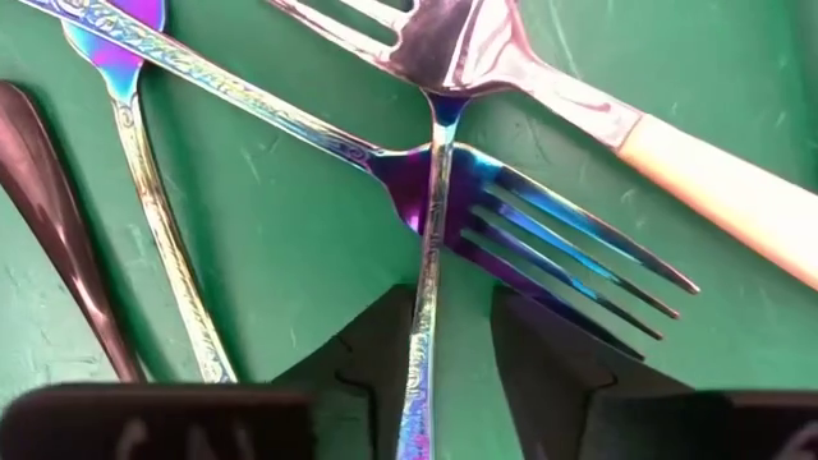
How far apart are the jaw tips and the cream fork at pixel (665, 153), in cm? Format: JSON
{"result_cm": 6.0}
